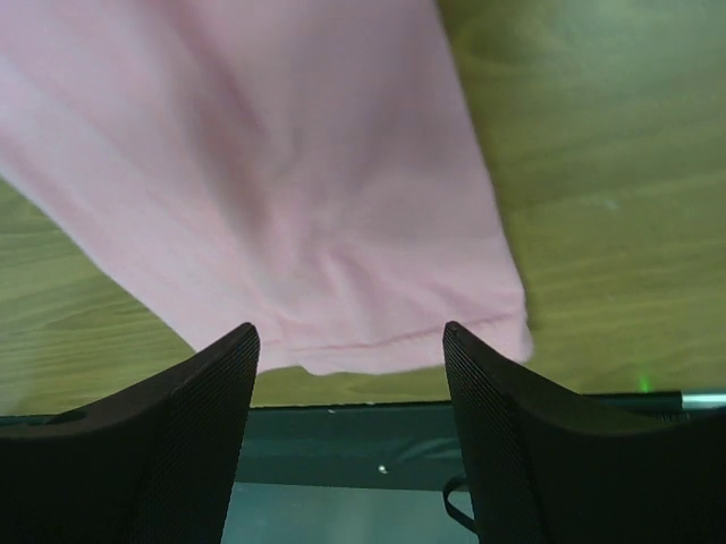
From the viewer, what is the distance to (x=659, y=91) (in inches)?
5.08

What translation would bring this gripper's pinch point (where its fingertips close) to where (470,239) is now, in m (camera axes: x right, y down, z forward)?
(0.048, -0.034, 0.030)

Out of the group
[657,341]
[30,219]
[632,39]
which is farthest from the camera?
[30,219]

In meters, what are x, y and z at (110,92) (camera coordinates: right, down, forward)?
(-0.095, -0.067, 0.163)

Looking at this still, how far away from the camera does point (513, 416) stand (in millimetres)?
80

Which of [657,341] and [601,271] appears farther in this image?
[657,341]

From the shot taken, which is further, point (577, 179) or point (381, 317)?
point (381, 317)

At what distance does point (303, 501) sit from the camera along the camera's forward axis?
1.468 feet

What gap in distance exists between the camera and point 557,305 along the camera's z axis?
197 mm

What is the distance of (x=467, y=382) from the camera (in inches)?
4.51

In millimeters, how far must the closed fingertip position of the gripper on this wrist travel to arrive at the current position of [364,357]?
92

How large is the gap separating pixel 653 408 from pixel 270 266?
8.40 inches

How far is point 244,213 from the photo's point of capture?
191 mm

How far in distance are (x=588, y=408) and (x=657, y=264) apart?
123mm

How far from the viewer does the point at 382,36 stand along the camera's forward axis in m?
0.133

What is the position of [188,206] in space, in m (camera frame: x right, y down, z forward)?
(-0.078, -0.030, 0.195)

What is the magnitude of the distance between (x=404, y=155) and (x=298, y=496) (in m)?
0.393

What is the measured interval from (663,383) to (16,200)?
0.332 metres

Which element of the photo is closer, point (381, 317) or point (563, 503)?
point (563, 503)

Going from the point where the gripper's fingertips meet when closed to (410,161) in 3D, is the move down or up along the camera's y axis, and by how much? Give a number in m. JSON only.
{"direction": "up", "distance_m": 0.060}

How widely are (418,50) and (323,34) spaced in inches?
1.15

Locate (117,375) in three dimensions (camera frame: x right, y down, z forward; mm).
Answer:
(-186, 76, 330)

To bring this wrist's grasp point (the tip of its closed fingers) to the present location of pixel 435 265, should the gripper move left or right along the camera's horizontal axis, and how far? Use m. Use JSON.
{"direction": "right", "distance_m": 0.036}

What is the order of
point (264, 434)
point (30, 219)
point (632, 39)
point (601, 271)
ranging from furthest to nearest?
point (264, 434)
point (30, 219)
point (601, 271)
point (632, 39)

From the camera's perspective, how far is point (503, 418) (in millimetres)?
86

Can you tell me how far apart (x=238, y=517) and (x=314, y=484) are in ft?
0.654

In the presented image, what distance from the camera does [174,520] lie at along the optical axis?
0.085m
